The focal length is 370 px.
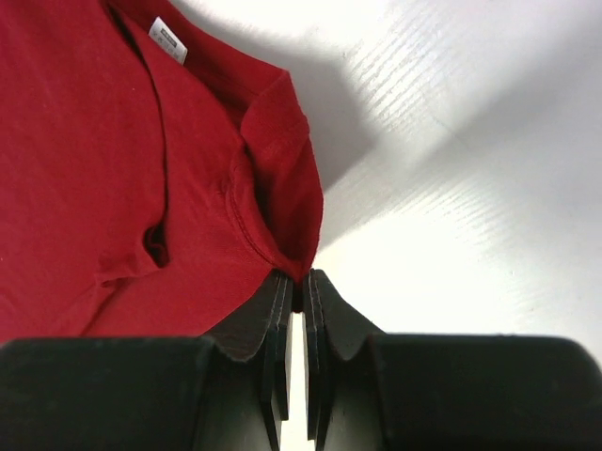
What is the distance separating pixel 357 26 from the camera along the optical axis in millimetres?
175

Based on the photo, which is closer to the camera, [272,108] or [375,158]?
[272,108]

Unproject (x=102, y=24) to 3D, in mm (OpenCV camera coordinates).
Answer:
(-89, -90, 165)

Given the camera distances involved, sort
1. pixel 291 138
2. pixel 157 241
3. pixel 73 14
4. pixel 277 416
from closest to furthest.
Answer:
pixel 277 416
pixel 291 138
pixel 73 14
pixel 157 241

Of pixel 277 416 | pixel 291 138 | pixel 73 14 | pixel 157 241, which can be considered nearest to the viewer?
pixel 277 416

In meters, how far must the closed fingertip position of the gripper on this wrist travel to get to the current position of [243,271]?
0.05

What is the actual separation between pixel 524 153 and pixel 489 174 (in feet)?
0.06

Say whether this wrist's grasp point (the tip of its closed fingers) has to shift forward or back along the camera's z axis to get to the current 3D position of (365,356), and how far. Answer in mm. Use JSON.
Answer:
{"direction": "back", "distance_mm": 111}

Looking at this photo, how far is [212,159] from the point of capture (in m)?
0.17

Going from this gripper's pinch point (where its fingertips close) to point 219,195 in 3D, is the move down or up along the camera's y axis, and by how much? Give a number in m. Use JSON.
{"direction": "up", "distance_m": 0.032}

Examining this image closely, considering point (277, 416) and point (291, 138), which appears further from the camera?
point (291, 138)

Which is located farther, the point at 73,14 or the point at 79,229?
the point at 79,229

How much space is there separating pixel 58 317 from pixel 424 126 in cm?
30.2

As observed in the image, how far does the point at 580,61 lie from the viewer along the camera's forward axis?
148 mm

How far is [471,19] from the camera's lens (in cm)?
15.7

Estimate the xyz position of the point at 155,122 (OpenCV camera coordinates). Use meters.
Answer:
(-0.068, -0.048, 0.175)

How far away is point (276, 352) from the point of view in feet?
0.22

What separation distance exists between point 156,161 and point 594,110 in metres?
0.20

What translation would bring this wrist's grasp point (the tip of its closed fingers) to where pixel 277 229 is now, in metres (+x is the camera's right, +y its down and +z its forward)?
(-0.006, -0.016, 0.001)

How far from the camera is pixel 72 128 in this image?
194 mm

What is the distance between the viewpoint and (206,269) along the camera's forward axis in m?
0.20

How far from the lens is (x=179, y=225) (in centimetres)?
19.2

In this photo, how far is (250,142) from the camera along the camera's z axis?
151mm

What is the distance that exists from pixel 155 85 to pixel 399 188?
0.13 metres

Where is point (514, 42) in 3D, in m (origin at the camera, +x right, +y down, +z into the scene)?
(0.090, -0.076, 0.154)

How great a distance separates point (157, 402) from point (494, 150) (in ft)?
0.60

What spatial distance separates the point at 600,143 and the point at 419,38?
0.294 ft
